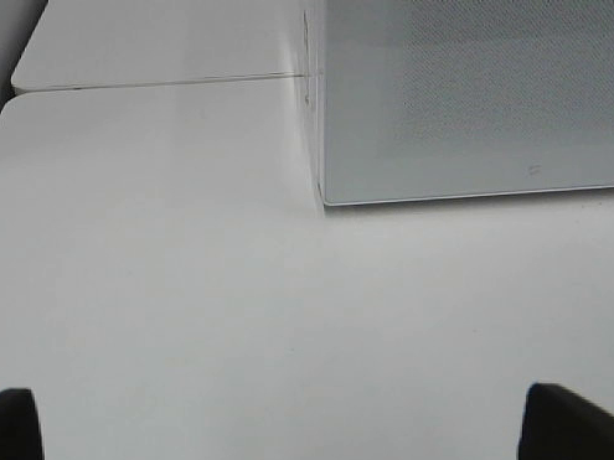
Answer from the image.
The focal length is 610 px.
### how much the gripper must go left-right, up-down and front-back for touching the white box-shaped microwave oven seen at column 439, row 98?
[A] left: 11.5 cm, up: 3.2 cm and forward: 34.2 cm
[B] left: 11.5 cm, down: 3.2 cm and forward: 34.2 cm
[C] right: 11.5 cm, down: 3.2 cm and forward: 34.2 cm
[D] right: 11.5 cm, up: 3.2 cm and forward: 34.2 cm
[D]

